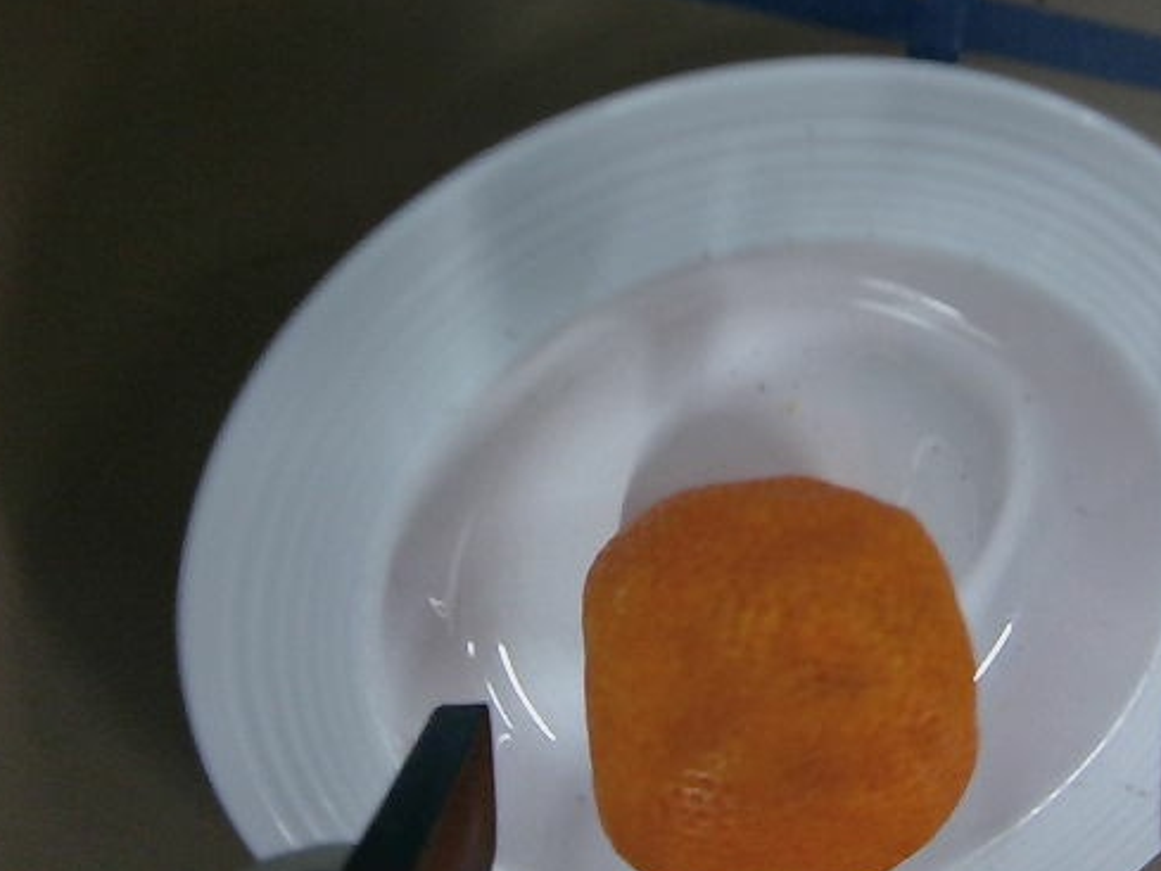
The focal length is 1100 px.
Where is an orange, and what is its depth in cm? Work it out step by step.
Location: (782, 658)
Edges: (588, 709), (974, 664)
Span in pixels = sqrt((974 - 588)^2 + (709 - 664)^2) = 389 px
Real span ≈ 6.7 cm
Depth = focal length * real span / span in pixels = 1100 * 6.7 / 389 = 18.9 cm
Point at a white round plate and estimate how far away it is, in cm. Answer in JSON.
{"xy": [924, 285], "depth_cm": 19.7}
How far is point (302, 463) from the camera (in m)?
0.180
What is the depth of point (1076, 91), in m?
0.211
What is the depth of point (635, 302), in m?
0.185
